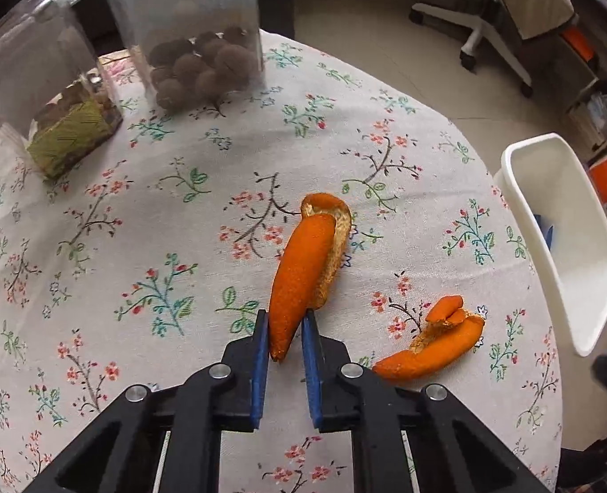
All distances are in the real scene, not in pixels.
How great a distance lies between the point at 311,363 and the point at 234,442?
0.078 meters

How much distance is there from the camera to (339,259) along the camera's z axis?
13.2 centimetres

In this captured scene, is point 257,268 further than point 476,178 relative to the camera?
No

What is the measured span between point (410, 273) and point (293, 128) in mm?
118

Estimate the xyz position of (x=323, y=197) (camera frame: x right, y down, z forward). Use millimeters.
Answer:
(11, -25, 140)

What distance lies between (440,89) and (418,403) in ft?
2.640

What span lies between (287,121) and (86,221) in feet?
0.507

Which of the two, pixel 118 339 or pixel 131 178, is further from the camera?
pixel 131 178

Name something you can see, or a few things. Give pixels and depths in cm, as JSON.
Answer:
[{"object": "long orange peel", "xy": [297, 278], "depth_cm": 11.6}, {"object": "flowered tablecloth", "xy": [157, 206], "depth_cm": 14.9}]

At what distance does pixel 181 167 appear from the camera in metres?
0.158

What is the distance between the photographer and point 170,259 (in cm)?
14.1

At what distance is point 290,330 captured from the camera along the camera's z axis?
11.3 centimetres

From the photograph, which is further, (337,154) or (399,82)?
(399,82)

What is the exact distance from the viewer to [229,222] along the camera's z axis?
0.150 metres

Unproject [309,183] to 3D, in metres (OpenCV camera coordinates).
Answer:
(0.004, -0.038, 0.162)

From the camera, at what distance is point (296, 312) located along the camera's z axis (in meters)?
0.114

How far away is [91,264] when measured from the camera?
13.5cm

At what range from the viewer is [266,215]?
6.03 inches
